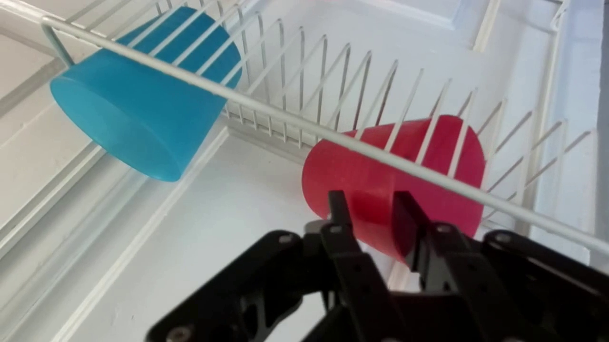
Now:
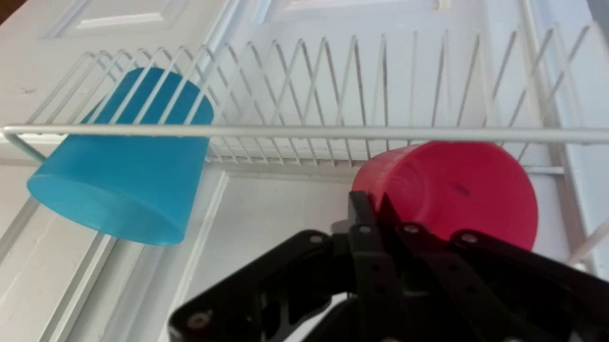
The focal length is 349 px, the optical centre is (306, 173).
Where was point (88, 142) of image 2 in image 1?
[123, 64]
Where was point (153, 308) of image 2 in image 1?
[121, 229]
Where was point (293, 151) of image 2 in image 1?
[298, 133]
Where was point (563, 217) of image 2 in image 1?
hidden
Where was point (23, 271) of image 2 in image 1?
[2, 150]
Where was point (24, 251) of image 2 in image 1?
[8, 131]
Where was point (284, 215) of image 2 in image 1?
[269, 188]
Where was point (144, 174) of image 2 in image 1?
[166, 112]
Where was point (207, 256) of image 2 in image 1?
[186, 200]
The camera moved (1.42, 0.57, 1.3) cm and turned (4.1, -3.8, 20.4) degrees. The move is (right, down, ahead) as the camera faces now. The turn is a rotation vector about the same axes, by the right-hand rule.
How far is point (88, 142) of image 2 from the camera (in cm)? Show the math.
Same point in image 1: (123, 64)
Lens distortion: small
With the camera's turn undone = (123, 64) rotated by (-4.1, 3.8, -20.4) degrees = (133, 156)
Shift in x = 133 - 88 = 45 px
Pixels from centre = 133 - 306 = -173 px
Depth = (focal length * move right - pixels from centre * move ahead) / shift = (349 * 1.42 - (-173) * 1.3) / 45 = (495.58 - (-224.9)) / 45 = 720.48 / 45 = 16.0 cm
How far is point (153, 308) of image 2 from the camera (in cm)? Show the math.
Same point in image 1: (121, 229)
Lens distortion: small
With the camera's turn undone = (121, 229) rotated by (-4.1, 3.8, -20.4) degrees = (181, 309)
Shift in x = 181 - 153 = 28 px
Pixels from centre = 181 - 306 = -125 px
Depth = (focal length * move right - pixels from centre * move ahead) / shift = (349 * 1.42 - (-125) * 1.3) / 28 = (495.58 - (-162.5)) / 28 = 658.08 / 28 = 23.5 cm
